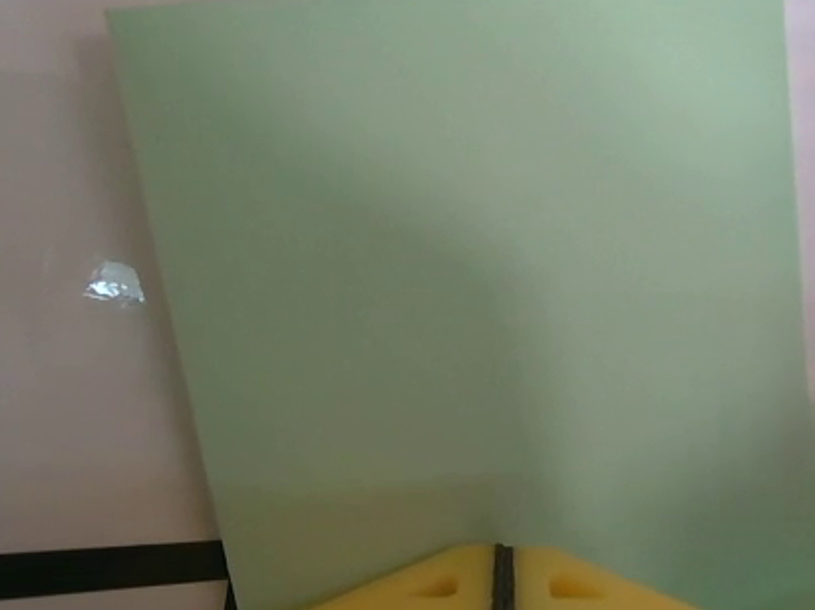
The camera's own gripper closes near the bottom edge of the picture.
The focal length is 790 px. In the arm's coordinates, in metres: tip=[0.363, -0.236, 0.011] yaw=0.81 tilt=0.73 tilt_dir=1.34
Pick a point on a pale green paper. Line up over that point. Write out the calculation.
Pale green paper: at (478, 227)
Spot straight below the gripper: (491, 574)
Gap right in the image ≈ -0.003 m
Gap up in the image ≈ 0.043 m
Image right, in the arm's axes = (cos(yaw), sin(yaw)) = (cos(0.81), sin(0.81)) = (0.689, 0.724)
Image up, in the arm's axes = (-sin(yaw), cos(yaw)) = (-0.724, 0.689)
Move = gap right × image right + gap up × image up = -0.003 × (0.689, 0.724) + 0.043 × (-0.724, 0.689) = (-0.033, 0.027) m
New position = tip + move = (0.363, -0.236) + (-0.033, 0.027) = (0.330, -0.209) m
Length of the move = √((-0.033)² + 0.027²) = 0.043 m
Lined up before the move (within 0.02 m)? 0.043 ≥ 0.02, so no
